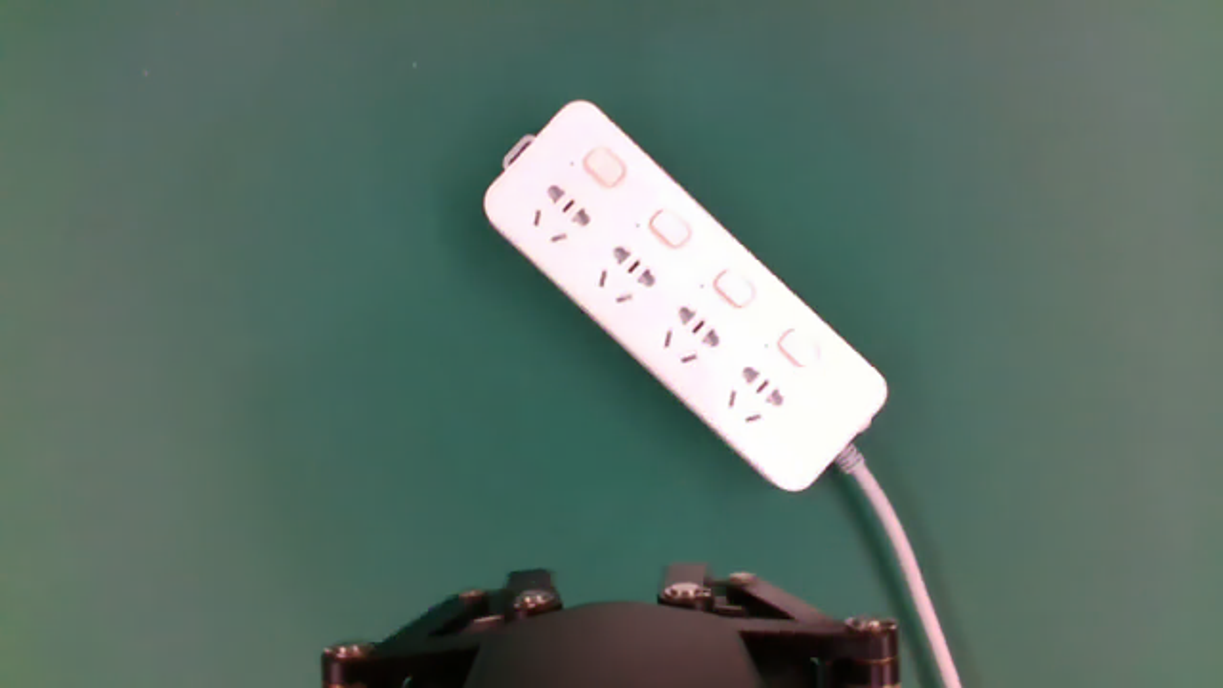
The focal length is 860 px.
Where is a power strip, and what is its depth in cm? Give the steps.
Pixel: (587, 207)
Endpoints: (521, 143), (843, 448)
Apparent size = √((843 − 521)² + (448 − 143)²) = 444 px
Actual size ≈ 21.1 cm
Distance = focal length × actual size ÷ apparent size = 860 × 21.1 ÷ 444 = 40.9 cm
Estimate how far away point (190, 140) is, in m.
0.422
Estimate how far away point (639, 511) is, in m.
0.438
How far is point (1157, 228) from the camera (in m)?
0.452
